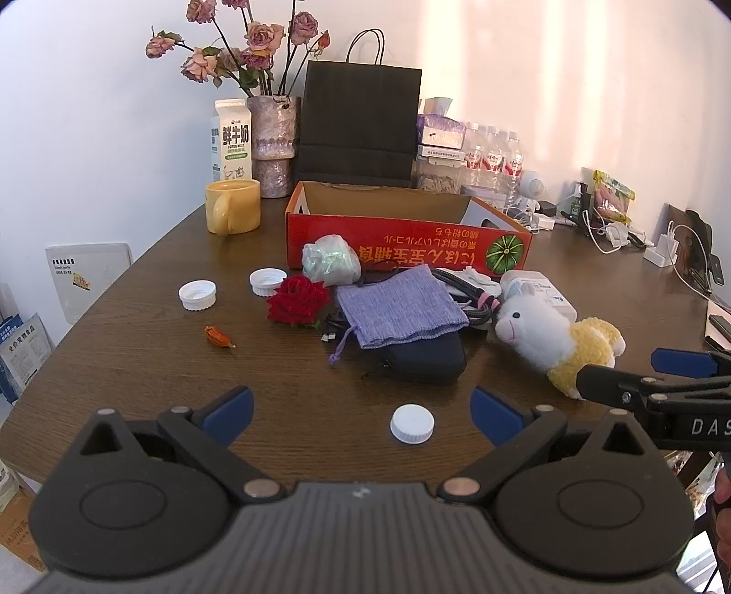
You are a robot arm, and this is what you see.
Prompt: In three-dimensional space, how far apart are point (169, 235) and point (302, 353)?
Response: Approximately 39.2 centimeters.

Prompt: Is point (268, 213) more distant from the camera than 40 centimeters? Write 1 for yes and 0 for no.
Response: 1

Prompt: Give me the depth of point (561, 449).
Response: 7.9 centimeters from the camera.

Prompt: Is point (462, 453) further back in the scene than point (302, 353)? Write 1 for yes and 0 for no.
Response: 0

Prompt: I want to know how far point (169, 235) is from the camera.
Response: Maybe 51.2 centimeters.

